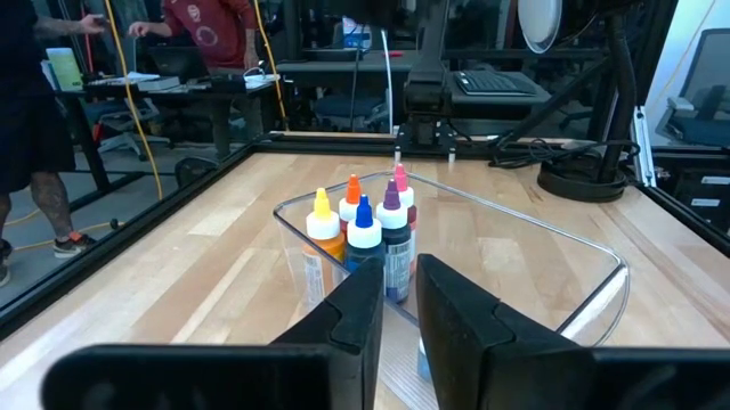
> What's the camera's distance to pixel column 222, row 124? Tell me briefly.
About 223.2 cm from the camera.
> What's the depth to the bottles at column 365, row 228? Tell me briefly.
Depth: 28.9 cm.
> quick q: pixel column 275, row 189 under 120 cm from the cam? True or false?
true
